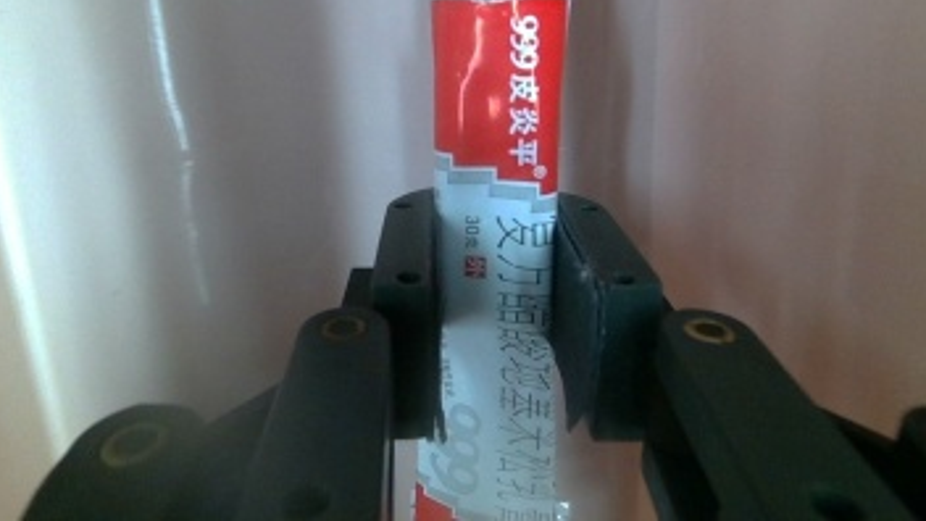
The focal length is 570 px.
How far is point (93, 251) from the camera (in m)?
0.127
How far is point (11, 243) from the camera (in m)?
0.125
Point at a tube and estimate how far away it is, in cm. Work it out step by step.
Location: (485, 461)
Edge pixels: (437, 204), (552, 206)
Size in pixels = √((552 − 437)² + (206 − 204)²) = 115 px
Real size ≈ 1.8 cm
Distance = focal length × real size / size in pixels = 570 × 1.8 / 115 = 8.9 cm
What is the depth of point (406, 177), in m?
0.123
